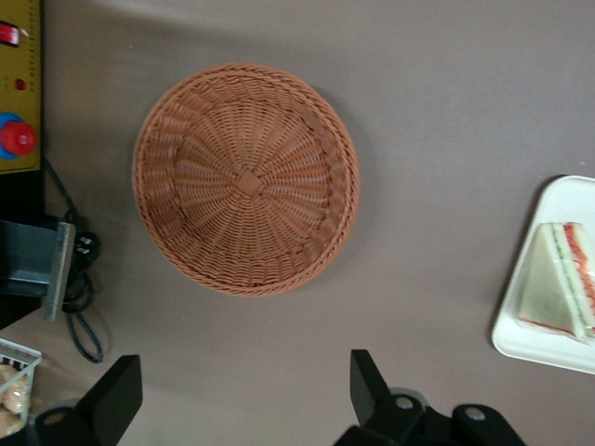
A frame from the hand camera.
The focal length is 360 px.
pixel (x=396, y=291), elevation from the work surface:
0.0 inches
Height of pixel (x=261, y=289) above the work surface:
2.3 inches
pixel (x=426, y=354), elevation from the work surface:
0.0 inches
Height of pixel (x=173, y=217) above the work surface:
1.1 inches
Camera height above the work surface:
19.5 inches
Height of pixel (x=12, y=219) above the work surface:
2.8 inches
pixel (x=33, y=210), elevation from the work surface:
0.9 inches
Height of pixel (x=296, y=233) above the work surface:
0.6 inches
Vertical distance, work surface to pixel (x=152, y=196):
1.7 inches
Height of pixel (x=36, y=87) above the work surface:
0.9 inches
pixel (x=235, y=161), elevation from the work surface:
0.8 inches
